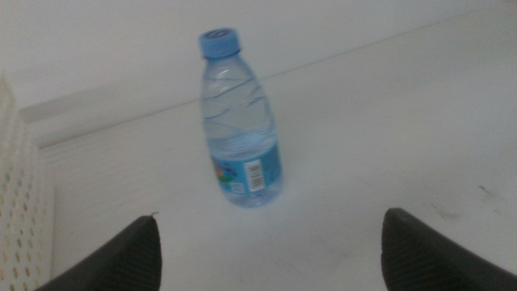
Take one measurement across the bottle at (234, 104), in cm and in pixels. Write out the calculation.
Real size ≈ 16.5 cm
Endpoints: (217, 29), (257, 205)
Size in pixels = √((257 - 217)² + (205 - 29)²) = 180 px
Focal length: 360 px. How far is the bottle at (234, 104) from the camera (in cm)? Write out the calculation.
Depth = focal length · real size / size in pixels = 360 · 16.5 / 180 = 33.0 cm
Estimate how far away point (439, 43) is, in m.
0.61
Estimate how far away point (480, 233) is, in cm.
29.1
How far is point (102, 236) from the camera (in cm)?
36.1
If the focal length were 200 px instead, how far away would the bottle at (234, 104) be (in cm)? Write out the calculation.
Depth = focal length · real size / size in pixels = 200 · 16.5 / 180 = 18.3 cm
